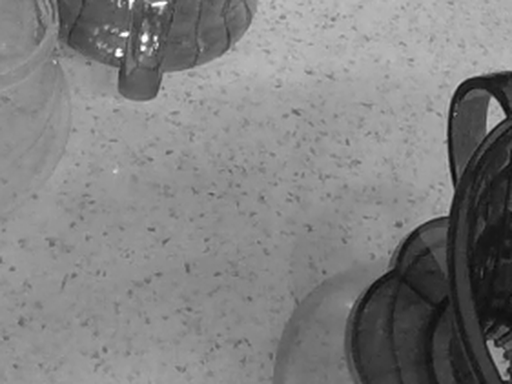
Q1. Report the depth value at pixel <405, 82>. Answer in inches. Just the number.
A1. 14.8

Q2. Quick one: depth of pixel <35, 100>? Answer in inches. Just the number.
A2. 12.1

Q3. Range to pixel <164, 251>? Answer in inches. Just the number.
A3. 11.9

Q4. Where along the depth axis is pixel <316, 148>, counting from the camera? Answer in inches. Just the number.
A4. 13.5

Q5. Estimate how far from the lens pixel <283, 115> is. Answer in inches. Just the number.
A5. 13.6

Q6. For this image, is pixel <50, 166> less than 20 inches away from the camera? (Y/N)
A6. Y

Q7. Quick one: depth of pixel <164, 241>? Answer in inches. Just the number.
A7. 12.0

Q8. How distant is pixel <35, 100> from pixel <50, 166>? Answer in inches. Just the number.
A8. 1.1

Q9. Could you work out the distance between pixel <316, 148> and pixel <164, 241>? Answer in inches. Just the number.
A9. 3.5

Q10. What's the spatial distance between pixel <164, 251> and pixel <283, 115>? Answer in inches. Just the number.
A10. 3.6

